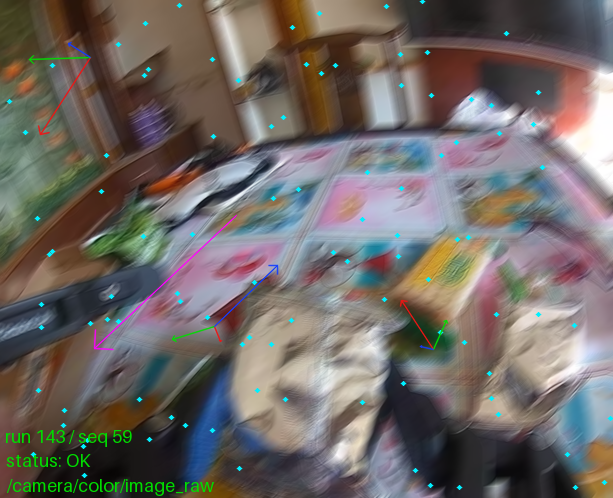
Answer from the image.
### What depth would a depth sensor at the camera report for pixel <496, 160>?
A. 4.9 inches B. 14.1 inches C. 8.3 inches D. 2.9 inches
B.

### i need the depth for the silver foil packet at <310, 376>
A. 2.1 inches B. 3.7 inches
B.

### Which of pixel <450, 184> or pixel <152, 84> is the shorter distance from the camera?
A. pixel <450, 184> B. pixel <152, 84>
A.

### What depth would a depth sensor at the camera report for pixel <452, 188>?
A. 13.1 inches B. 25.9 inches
A.

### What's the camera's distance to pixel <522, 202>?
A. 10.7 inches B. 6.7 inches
A.

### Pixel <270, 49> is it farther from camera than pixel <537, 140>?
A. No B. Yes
B.

